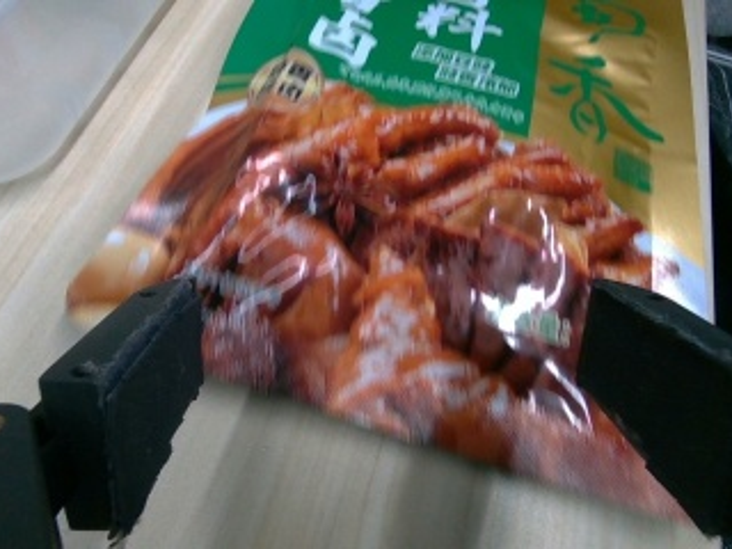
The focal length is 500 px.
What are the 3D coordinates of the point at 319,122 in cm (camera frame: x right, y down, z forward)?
(-1.4, -4.6, 15.0)

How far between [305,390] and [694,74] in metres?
0.188

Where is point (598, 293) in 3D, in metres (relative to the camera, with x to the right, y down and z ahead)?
(0.042, 0.004, 0.091)

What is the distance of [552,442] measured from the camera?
12.7 centimetres

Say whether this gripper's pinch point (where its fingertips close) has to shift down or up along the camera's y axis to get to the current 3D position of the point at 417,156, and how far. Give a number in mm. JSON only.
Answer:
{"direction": "up", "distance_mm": 42}

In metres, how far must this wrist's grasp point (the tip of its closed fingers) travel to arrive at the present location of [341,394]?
0.028

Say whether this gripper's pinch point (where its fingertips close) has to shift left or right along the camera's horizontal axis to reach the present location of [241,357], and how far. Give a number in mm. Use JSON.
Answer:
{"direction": "left", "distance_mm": 37}

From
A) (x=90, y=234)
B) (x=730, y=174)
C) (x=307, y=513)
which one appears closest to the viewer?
(x=307, y=513)

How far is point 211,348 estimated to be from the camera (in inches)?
4.95

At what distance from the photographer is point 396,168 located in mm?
144

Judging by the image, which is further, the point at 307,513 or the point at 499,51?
the point at 499,51

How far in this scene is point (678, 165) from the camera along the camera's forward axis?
0.164m

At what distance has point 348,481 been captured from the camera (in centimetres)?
11.8

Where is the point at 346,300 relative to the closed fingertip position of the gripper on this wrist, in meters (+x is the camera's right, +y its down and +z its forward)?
(-0.011, -0.001, 0.017)

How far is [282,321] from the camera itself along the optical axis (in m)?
0.128

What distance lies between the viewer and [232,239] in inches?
5.22

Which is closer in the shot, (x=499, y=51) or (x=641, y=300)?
(x=641, y=300)

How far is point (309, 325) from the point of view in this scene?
12.9cm

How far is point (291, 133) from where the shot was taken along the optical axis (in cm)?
14.7

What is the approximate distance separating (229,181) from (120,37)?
0.062 metres

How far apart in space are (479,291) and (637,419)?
0.184 ft

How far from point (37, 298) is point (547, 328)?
13.5cm

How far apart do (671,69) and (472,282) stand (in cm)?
12.2

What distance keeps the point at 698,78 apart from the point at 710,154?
0.169 feet

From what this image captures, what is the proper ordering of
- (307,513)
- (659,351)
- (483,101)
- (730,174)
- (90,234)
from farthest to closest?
(730,174), (483,101), (90,234), (307,513), (659,351)

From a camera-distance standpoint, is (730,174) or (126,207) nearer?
(126,207)

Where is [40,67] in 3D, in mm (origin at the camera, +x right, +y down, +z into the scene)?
(-80, -51, 119)
